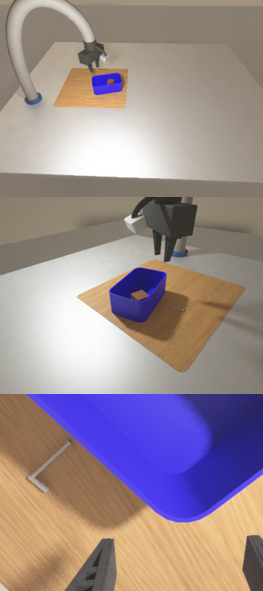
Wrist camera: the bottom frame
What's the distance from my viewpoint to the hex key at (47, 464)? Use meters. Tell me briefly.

The camera sees the hex key at (47, 464) at a depth of 0.226 meters.

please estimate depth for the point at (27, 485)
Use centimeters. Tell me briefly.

The point at (27, 485) appears at a camera distance of 24.0 centimeters.

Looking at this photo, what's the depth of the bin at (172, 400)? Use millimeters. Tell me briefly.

The bin at (172, 400) has a depth from the camera of 200 millimeters.

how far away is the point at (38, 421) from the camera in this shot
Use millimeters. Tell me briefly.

Measured from the camera, the point at (38, 421) is 215 millimeters away.

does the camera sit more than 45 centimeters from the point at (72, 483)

no

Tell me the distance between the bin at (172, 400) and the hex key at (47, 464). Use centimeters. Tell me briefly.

The 3D distance between the bin at (172, 400) and the hex key at (47, 464) comes to 10.5 centimeters.

